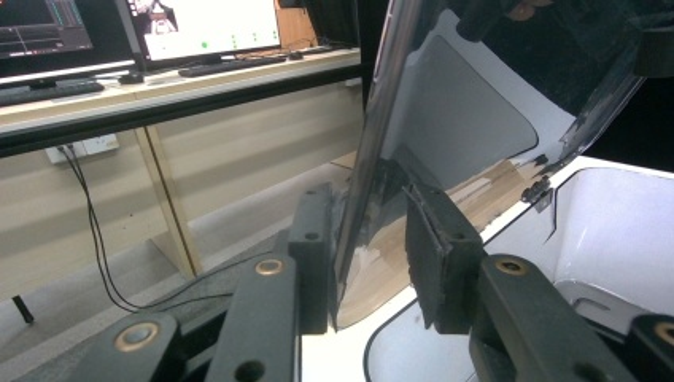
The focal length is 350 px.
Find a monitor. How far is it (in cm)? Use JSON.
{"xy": [186, 31], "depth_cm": 136.7}
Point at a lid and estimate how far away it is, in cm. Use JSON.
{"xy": [504, 83], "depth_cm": 13.5}
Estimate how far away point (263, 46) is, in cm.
157.5
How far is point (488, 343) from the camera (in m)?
0.068
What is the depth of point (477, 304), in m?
0.072
